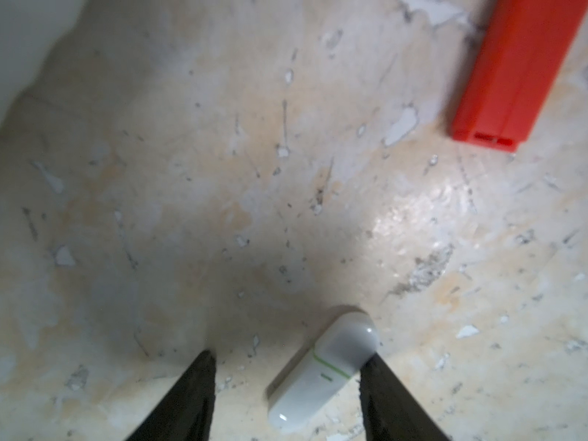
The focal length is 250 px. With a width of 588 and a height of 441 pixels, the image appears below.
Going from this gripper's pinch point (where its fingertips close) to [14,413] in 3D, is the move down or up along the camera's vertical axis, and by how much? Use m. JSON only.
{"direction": "down", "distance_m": 0.028}

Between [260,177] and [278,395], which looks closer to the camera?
[260,177]

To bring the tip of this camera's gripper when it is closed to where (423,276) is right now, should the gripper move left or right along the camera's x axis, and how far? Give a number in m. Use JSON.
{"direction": "right", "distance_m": 0.043}

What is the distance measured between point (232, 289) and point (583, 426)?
169 mm

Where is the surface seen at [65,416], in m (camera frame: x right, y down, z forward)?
(-0.099, 0.080, 0.108)

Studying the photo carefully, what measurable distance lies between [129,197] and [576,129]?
0.425ft

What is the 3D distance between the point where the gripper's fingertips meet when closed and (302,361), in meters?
0.002

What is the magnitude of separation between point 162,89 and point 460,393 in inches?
5.93

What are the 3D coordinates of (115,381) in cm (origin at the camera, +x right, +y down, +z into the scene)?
(-7.2, 6.1, 10.1)

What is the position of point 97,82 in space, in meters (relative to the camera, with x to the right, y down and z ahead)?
(-0.051, -0.034, 0.065)

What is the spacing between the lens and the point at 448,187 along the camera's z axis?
7.3 centimetres

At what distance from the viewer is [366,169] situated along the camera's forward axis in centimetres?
7.2

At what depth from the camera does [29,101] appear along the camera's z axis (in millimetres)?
66

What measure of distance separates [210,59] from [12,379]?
0.140 m

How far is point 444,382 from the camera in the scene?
0.101 meters

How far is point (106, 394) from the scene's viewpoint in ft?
0.339

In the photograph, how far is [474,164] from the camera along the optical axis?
71 millimetres

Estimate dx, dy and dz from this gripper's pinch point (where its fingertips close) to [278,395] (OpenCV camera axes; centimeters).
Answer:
(-0.7, 1.5, 0.3)

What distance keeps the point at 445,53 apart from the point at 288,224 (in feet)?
0.193

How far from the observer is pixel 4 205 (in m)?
0.076

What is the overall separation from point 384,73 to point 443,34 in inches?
0.61

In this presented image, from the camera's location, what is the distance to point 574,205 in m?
0.075

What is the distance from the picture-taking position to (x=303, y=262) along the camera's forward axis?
82mm

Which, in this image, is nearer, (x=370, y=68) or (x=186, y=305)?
(x=370, y=68)
